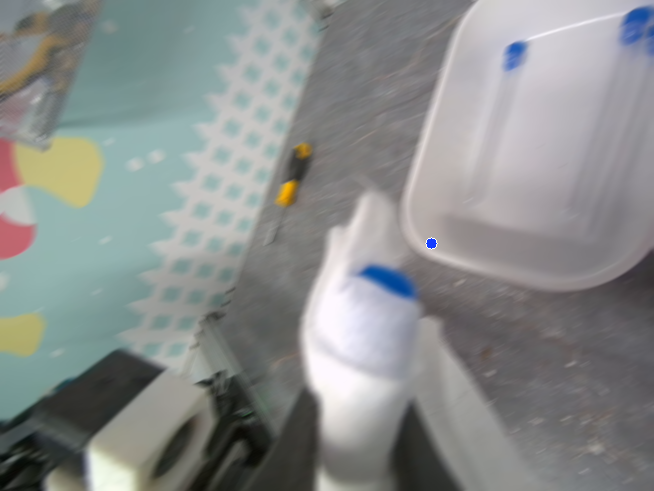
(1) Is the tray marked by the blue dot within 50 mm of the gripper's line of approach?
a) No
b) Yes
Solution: a)
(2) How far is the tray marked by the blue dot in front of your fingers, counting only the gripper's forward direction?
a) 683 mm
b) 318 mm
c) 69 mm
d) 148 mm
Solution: d)
